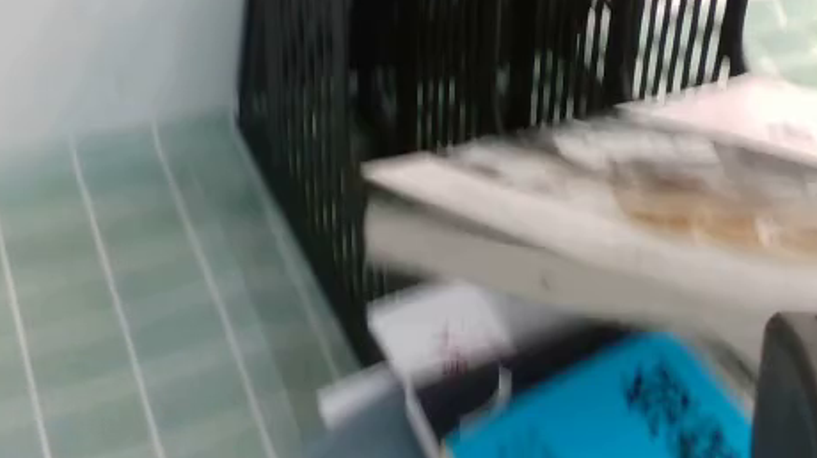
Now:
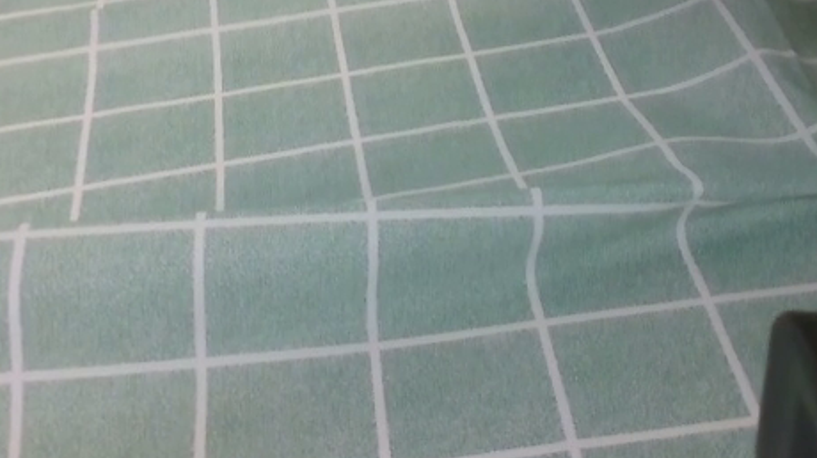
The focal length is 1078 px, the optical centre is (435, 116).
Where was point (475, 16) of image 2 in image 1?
[60, 440]
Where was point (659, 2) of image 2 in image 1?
[216, 419]
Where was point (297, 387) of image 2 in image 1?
out of view
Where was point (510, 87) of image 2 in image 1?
out of view
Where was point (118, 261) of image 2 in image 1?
out of view
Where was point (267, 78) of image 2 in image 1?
out of view
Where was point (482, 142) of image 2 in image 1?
out of view
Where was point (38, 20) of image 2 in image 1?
out of view
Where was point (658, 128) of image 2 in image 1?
out of view
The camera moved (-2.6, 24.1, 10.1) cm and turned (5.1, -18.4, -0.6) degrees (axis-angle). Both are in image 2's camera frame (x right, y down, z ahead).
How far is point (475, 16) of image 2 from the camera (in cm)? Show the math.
Same point in image 1: (60, 440)
Lens distortion: small
Without the rotation = (60, 440) rotated by (-5.1, 18.4, 0.6) degrees = (411, 524)
Shift in y = 524 - 16 = 508 px
Pixels from centre = 524 - 116 = 408 px
Depth = (focal length * move down - pixels from centre * move ahead) / shift = (1078 * 24.1 - 408 * 10.1) / 508 = (25979.8 - 4120.8) / 508 = 21859 / 508 = 43.0 cm
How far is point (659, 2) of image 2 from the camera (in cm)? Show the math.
Same point in image 1: (216, 419)
Lens distortion: small
Without the rotation = (216, 419) rotated by (-5.1, 18.4, 0.6) degrees = (561, 521)
Shift in y = 521 - 2 = 519 px
Pixels from centre = 521 - 116 = 405 px
Depth = (focal length * move down - pixels from centre * move ahead) / shift = (1078 * 24.1 - 405 * 10.1) / 519 = (25979.8 - 4090.5) / 519 = 21889.3 / 519 = 42.2 cm
